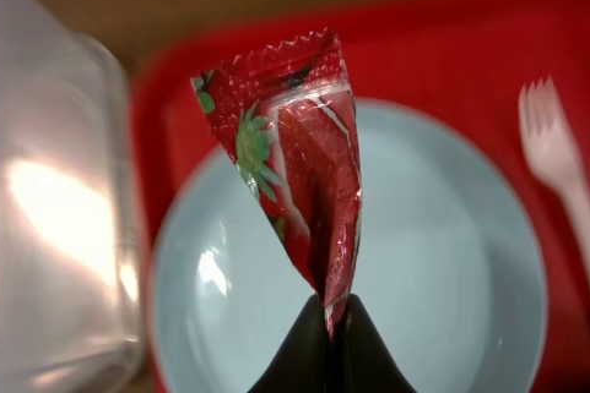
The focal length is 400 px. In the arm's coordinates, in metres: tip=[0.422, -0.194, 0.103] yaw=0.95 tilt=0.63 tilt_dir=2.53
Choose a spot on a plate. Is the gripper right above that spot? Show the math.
Plate: pixel (450, 276)
Spot straight below the gripper: (337, 277)
Offset right in the picture ~ 0.058 m
Offset up in the picture ~ 0.001 m
Picture right, in the arm's axes = (cos(yaw), sin(yaw)) = (cos(0.95), sin(0.95)) = (0.582, 0.813)
Picture up, in the arm's axes = (-sin(yaw), cos(yaw)) = (-0.813, 0.582)
Move = offset right * picture right + offset up * picture up = 0.058 * (0.582, 0.813) + 0.001 * (-0.813, 0.582) = (0.033, 0.048) m
Target = tip + move = (0.422, -0.194) + (0.033, 0.048) = (0.455, -0.146) m
Distance to move = sqrt(0.033**2 + 0.048**2) = 0.058 m
Lined up (within 0.02 m)? 0.058 >= 0.02, so no
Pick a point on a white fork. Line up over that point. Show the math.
White fork: pixel (551, 149)
Spot straight below the gripper: (337, 277)
Offset right in the picture ~ 0.112 m
Offset up in the picture ~ 0.067 m
Picture right, in the arm's axes = (cos(yaw), sin(yaw)) = (cos(0.95), sin(0.95)) = (0.582, 0.813)
Picture up, in the arm's axes = (-sin(yaw), cos(yaw)) = (-0.813, 0.582)
Move = offset right * picture right + offset up * picture up = 0.112 * (0.582, 0.813) + 0.067 * (-0.813, 0.582) = (0.011, 0.130) m
Target = tip + move = (0.422, -0.194) + (0.011, 0.130) = (0.433, -0.064) m
Distance to move = sqrt(0.011**2 + 0.130**2) = 0.130 m
Lined up before the move (within 0.02 m)? 0.130 >= 0.02, so no
